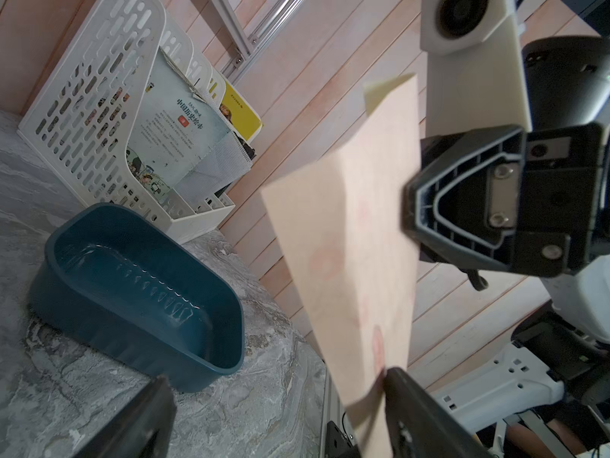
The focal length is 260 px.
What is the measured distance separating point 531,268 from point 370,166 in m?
0.11

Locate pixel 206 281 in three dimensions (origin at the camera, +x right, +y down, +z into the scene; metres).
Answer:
(-0.156, 0.077, 0.389)

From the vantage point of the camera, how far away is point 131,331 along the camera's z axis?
0.740ft

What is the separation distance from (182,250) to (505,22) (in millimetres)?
377

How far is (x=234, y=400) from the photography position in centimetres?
34.6

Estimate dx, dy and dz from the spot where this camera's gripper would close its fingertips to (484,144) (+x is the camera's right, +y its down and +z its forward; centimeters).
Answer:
(8.7, -8.7, 2.7)

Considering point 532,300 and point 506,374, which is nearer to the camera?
point 506,374

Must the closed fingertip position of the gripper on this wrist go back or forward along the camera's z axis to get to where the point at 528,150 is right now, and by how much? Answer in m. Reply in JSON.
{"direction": "forward", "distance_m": 0.040}

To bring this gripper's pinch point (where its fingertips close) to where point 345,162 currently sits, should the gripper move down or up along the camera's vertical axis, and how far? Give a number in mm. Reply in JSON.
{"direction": "up", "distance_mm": 67}

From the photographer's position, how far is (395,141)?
9.1 centimetres

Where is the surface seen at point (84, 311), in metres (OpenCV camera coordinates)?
(-0.195, 0.069, 0.207)

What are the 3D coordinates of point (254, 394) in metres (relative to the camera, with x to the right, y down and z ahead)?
(-0.080, 0.241, 0.386)

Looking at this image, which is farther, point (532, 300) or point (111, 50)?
point (532, 300)

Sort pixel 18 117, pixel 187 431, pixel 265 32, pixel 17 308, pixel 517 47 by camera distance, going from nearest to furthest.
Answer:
pixel 517 47
pixel 17 308
pixel 187 431
pixel 18 117
pixel 265 32

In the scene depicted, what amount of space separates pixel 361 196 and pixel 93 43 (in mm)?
457

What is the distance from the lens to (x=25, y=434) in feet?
0.54

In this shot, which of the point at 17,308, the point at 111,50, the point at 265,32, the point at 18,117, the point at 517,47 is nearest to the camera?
the point at 517,47

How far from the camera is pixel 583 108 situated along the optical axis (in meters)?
0.17

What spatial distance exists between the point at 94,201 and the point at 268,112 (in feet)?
1.60

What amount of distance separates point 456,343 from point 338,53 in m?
0.75

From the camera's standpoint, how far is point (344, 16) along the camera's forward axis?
0.67 meters

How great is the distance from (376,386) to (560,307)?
372 mm

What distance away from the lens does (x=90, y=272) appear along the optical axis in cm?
28.3

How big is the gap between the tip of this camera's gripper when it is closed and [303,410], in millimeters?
450

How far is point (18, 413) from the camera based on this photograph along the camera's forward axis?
16.8 cm

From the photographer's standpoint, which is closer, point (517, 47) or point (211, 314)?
point (517, 47)

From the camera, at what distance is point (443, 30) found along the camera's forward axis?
0.14 m
